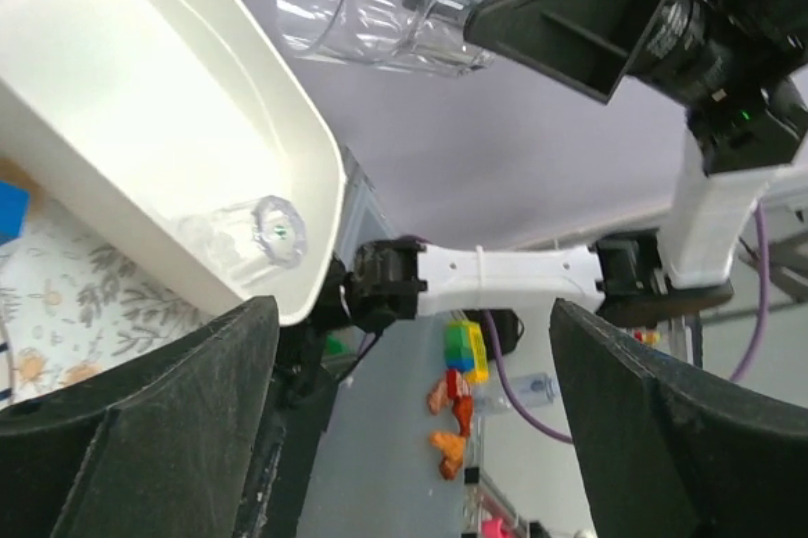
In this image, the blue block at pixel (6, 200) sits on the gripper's left.
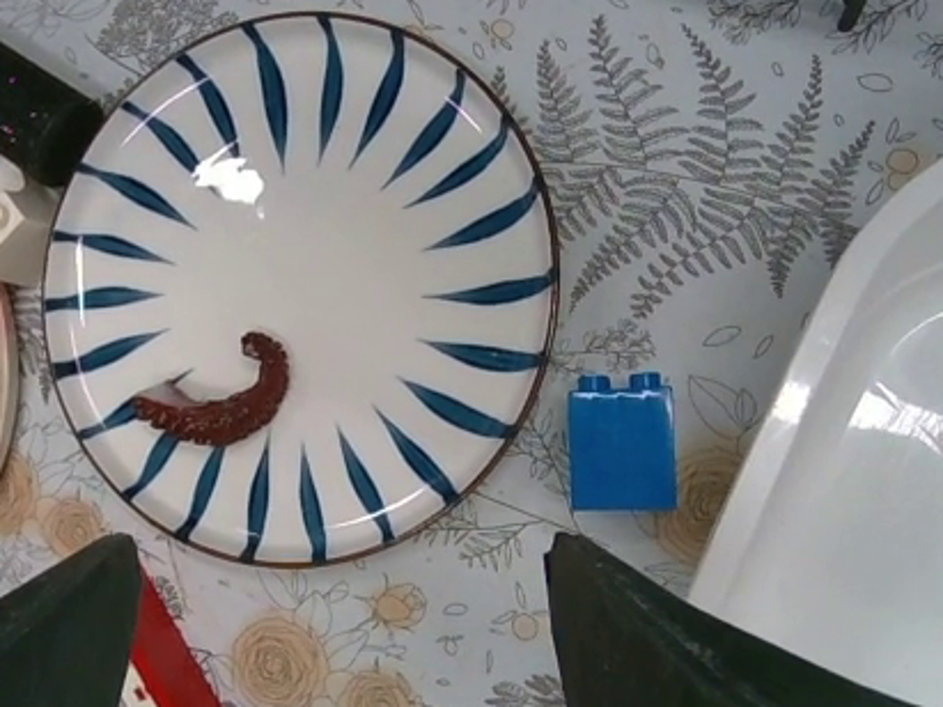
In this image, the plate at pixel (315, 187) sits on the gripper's left.
